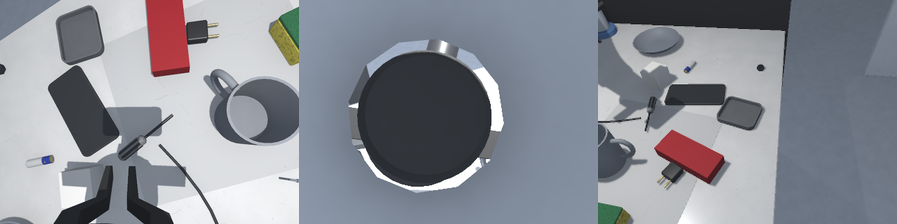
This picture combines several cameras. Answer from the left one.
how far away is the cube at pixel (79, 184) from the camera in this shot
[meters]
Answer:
around 0.290 m
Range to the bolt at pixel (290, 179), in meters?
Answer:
around 0.294 m
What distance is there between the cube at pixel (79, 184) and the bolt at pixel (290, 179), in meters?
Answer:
around 0.295 m
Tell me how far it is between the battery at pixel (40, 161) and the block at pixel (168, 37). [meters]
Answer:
around 0.303 m
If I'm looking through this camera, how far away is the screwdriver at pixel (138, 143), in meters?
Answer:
around 0.319 m
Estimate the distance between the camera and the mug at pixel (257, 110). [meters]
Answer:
around 0.311 m
